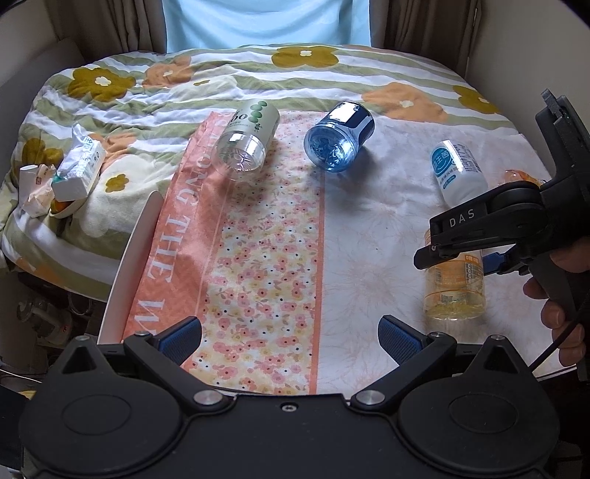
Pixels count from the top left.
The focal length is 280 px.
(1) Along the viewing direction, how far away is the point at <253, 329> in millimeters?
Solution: 238
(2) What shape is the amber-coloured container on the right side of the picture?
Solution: Roughly cylindrical
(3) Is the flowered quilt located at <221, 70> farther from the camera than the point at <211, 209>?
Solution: Yes
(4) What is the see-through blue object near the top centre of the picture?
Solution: A plastic bottle
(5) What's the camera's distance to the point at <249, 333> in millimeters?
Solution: 236
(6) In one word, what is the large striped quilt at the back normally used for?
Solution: Sleeping
